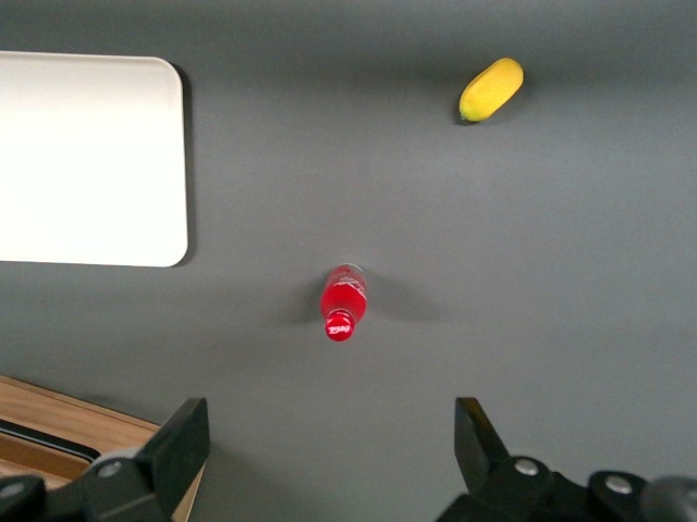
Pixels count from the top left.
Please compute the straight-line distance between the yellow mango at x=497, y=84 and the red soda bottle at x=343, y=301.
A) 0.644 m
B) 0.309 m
B
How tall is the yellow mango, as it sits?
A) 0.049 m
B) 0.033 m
A
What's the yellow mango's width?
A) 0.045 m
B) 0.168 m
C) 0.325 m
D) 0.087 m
A
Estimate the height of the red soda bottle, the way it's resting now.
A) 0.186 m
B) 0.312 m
A
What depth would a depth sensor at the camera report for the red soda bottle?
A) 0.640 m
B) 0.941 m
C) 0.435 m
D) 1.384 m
C
